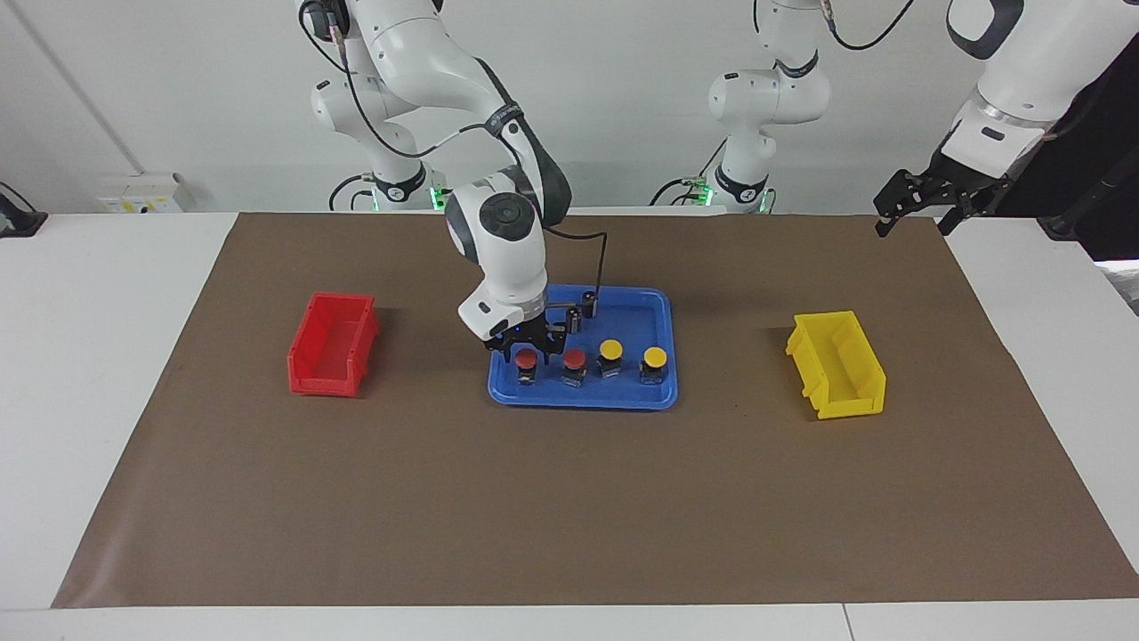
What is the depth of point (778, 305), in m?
1.102
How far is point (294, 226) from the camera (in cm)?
120.6
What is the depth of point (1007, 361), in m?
1.041
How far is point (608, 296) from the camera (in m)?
1.086
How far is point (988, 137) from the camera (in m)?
0.570
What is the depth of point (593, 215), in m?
1.243
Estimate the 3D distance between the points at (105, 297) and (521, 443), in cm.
88.8
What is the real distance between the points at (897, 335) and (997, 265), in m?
0.346
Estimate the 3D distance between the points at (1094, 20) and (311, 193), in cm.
202.3
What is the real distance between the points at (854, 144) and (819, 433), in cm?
133.7
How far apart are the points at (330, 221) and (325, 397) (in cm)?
44.6
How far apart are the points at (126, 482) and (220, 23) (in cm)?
124.2
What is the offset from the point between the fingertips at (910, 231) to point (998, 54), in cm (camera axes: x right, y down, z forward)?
-3.3, -15.0, -19.9
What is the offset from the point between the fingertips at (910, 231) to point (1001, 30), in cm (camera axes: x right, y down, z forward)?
-4.0, -16.8, -21.2
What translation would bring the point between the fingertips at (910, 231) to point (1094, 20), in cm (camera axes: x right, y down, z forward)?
-1.2, -14.0, -28.0
